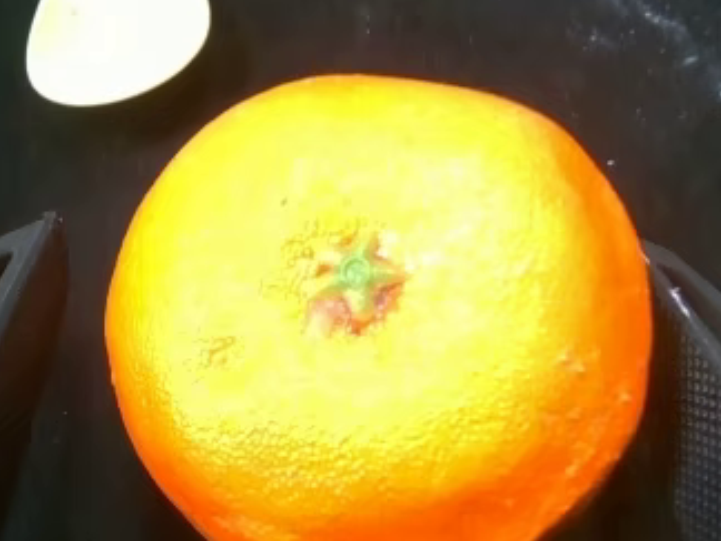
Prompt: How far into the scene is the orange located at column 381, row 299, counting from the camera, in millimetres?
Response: Around 82mm.

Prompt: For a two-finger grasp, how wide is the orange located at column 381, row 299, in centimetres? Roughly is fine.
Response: Approximately 7cm.

